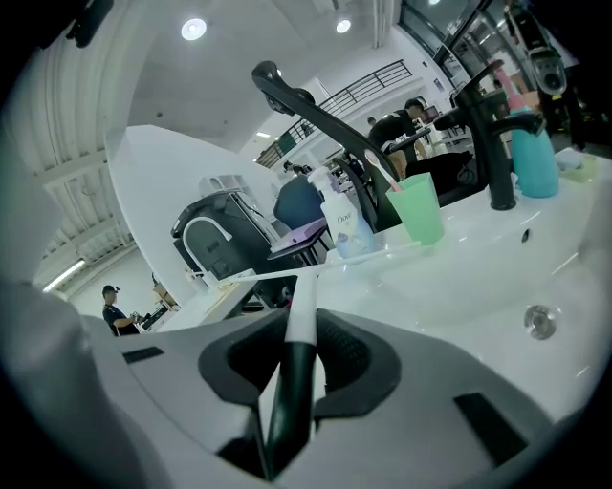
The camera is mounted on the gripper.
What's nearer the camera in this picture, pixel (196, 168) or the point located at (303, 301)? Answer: the point located at (303, 301)
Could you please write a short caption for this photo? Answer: A wide-angle gripper view of a white sink with toiletries beside it, in a large workspace with people in the background.
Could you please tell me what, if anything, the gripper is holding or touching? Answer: The gripper appears to be holding a slim stick-like object that is partly white and partly dark.
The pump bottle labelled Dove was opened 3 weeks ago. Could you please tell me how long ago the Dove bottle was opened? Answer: The Dove bottle was opened 3 weeks ago.
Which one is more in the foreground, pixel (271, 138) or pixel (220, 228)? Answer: pixel (220, 228)
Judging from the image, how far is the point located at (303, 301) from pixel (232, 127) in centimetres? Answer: 662.3 cm
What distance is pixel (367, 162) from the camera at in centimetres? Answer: 31.0 cm
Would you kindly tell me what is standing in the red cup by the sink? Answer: The cup is actually green; it holds a toothbrush.
